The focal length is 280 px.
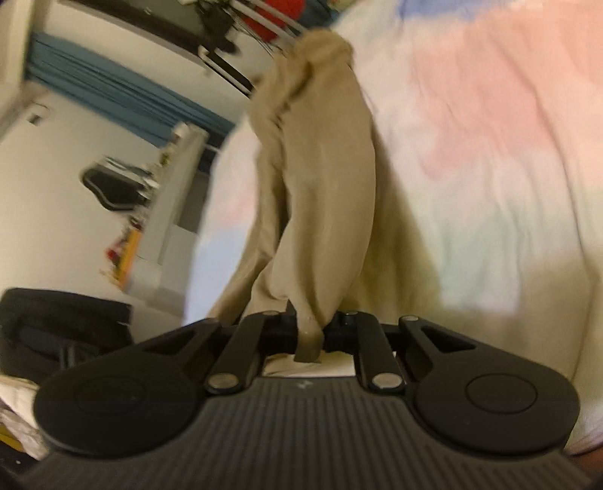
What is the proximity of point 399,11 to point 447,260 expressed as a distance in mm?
451

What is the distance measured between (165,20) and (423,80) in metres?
2.059

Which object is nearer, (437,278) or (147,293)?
(437,278)

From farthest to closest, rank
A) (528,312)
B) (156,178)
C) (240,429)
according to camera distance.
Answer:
1. (156,178)
2. (528,312)
3. (240,429)

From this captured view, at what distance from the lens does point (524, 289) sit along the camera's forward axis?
0.137m

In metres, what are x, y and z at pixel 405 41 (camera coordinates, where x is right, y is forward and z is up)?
(0.146, 0.325, 0.293)

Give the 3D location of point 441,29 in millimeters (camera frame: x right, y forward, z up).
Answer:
(183, 271, 283)

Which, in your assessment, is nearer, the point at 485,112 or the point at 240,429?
the point at 240,429

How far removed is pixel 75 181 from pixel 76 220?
0.329m

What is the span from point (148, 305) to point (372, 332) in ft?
5.166

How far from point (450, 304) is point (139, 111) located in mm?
2438

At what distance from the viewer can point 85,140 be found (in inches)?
63.33

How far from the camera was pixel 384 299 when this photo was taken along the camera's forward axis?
21.8 cm

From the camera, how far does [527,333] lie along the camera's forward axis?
0.124 m

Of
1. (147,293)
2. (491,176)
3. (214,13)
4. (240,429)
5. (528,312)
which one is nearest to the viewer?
(240,429)

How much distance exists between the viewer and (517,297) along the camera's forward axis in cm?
13.9

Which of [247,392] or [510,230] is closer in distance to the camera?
[247,392]

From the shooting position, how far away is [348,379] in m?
0.062

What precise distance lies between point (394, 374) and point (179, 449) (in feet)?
0.170

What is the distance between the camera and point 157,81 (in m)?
1.671

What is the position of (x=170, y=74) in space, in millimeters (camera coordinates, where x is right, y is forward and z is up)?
(-1015, 1648, 1214)

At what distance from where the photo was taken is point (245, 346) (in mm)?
74

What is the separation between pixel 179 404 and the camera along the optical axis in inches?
1.90
